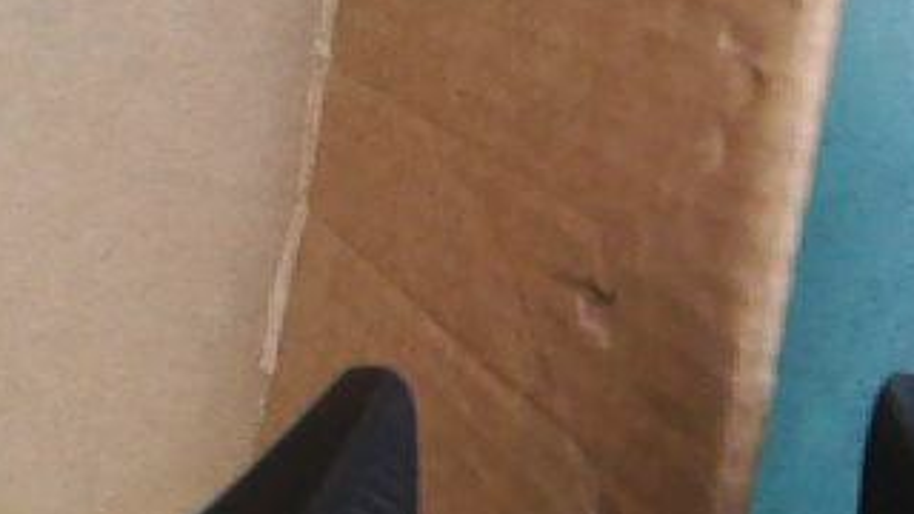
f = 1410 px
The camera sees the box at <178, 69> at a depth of 223 mm.
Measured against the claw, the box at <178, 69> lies left.
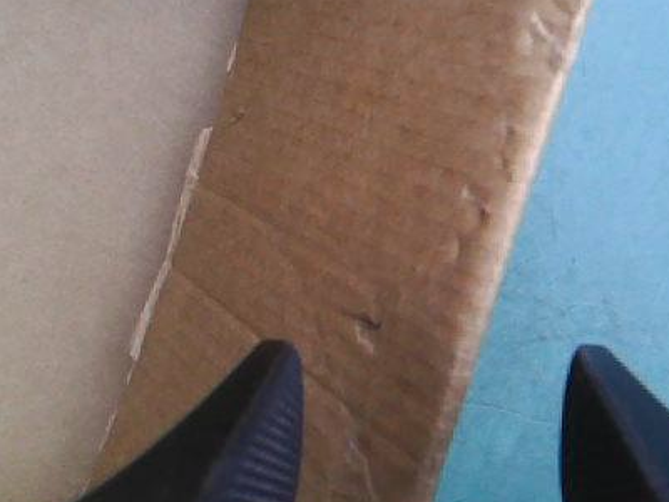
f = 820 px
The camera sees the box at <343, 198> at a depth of 157 mm.
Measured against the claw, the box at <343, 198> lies left.
